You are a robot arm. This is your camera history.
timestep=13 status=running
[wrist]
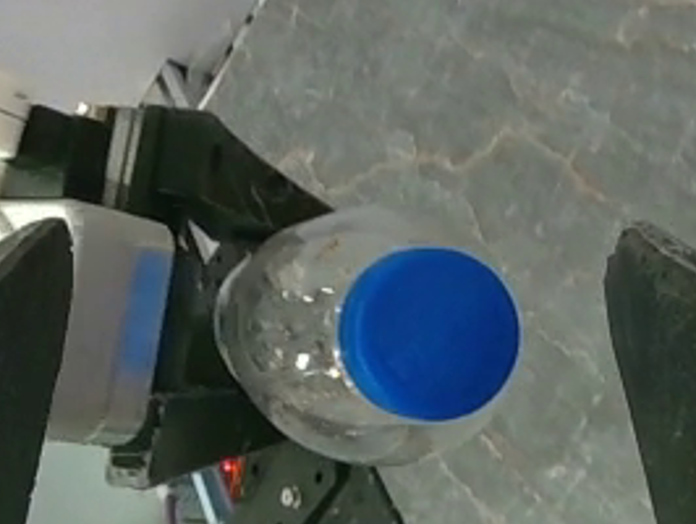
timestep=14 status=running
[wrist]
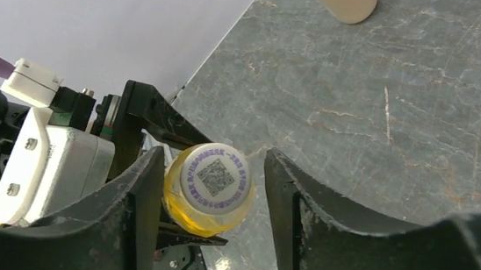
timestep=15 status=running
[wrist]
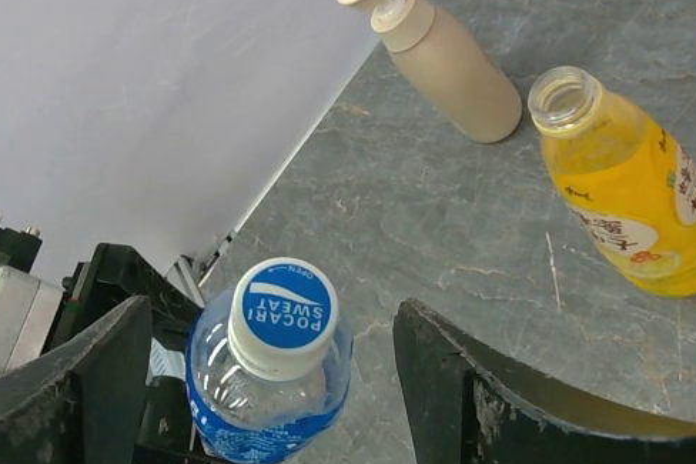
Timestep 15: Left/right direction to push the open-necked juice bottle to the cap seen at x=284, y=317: left.
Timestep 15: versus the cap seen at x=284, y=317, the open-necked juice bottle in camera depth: farther
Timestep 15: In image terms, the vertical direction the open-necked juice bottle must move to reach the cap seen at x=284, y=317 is down.
